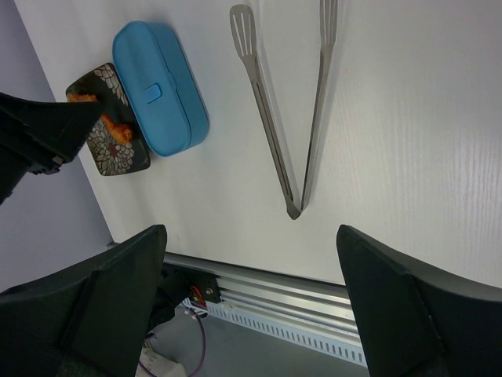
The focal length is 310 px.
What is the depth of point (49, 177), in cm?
73.3
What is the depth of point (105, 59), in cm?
54.8
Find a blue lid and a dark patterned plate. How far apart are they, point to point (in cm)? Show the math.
Blue lid: pixel (147, 80), depth: about 44.0 cm
Dark patterned plate: pixel (115, 159), depth: about 63.3 cm
Gap across the image: about 16.1 cm
Depth gap = 63.3 - 44.0 = 19.3 cm
Distance = sqrt(gap across the image^2 + depth gap^2) = sqrt(16.1^2 + 19.3^2) = 25.1 cm
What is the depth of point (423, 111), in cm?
30.6
